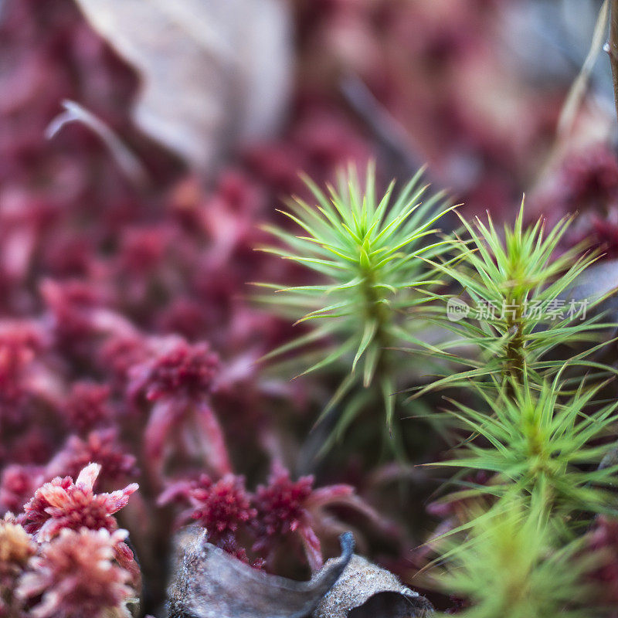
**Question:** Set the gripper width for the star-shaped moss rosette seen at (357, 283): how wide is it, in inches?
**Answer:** 0.8

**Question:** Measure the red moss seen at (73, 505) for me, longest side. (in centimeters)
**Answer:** 1.1

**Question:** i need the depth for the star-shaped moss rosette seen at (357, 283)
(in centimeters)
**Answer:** 9.2

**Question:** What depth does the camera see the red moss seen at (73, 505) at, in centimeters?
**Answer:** 8.4

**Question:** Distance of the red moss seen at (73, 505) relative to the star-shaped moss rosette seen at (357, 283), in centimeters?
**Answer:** 3.5

